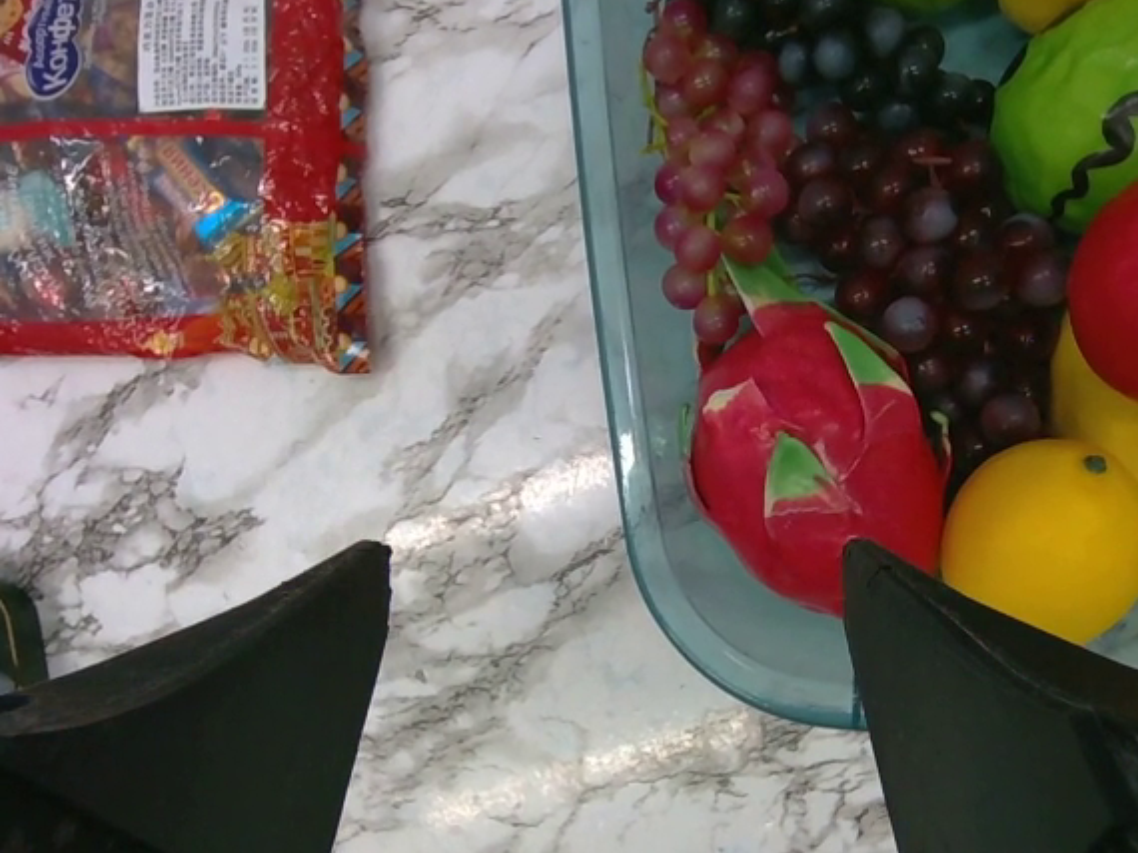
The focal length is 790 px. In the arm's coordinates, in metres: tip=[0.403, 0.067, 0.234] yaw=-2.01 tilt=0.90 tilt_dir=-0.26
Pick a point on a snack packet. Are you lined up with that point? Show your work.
Snack packet: pixel (184, 108)
Going straight down, the gripper lands at: (713, 514)
Error right in the picture: about -0.245 m
Error up in the picture: about 0.185 m
Picture right, in the arm's axes = (cos(yaw), sin(yaw)) = (cos(-2.01), sin(-2.01)) = (-0.425, -0.905)
Picture up, in the arm's axes = (-sin(yaw), cos(yaw)) = (0.905, -0.425)
Move = error right * picture right + error up * picture up = -0.245 * (-0.425, -0.905) + 0.185 * (0.905, -0.425) = (0.272, 0.143) m
Target = tip + move = (0.403, 0.067) + (0.272, 0.143) = (0.675, 0.210) m
Length of the move = sqrt(0.272^2 + 0.143^2) = 0.307 m
Lined up (within 0.02 m)? 0.307 >= 0.02, so no
